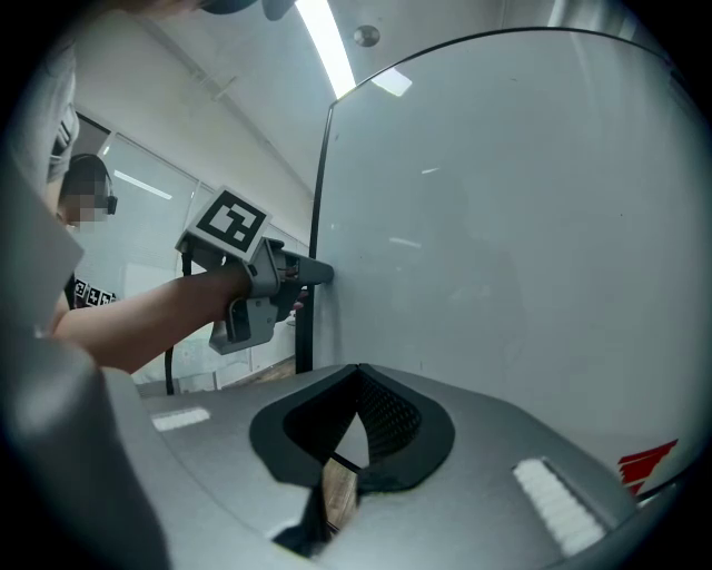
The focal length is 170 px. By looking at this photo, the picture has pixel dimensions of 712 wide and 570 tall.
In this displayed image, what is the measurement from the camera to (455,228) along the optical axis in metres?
0.167

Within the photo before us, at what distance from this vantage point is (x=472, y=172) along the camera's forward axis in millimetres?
155

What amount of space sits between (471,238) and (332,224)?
22.5 cm

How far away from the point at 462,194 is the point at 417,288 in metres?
0.123

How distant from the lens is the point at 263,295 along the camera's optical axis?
0.160 meters

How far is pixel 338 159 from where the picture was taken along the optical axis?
31.0cm

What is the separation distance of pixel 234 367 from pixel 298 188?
3.155 m

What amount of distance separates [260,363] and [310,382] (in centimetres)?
279.9

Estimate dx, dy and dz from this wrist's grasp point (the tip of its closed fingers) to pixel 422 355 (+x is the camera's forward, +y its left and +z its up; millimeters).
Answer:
(70, -81, -31)

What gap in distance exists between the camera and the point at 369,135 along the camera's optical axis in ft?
0.862

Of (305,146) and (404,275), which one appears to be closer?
(404,275)

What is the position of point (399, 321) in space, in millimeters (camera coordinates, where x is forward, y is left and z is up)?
(198, -52, -47)

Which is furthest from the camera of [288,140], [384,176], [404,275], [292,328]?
[292,328]

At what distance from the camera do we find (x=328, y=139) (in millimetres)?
346

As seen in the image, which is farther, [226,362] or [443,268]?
[226,362]

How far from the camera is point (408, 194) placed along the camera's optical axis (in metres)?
0.206

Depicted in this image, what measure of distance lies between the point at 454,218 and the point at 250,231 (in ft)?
0.706

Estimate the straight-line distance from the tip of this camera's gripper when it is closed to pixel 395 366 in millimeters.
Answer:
116

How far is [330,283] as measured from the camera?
28.0 cm

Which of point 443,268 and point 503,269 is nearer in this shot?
point 503,269

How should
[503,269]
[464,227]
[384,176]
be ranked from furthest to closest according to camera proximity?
[384,176]
[464,227]
[503,269]

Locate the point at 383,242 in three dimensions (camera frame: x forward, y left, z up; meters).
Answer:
(0.225, -0.035, 0.055)

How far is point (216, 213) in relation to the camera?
0.121m

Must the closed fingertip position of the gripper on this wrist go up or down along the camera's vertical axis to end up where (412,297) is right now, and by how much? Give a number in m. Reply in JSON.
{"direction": "up", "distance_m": 0.035}

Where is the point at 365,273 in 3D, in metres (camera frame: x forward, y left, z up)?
(0.238, -0.011, 0.013)

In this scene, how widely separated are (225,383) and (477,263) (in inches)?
96.96

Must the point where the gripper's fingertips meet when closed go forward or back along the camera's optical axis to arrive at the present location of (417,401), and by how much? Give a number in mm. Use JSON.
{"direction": "back", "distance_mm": 45}
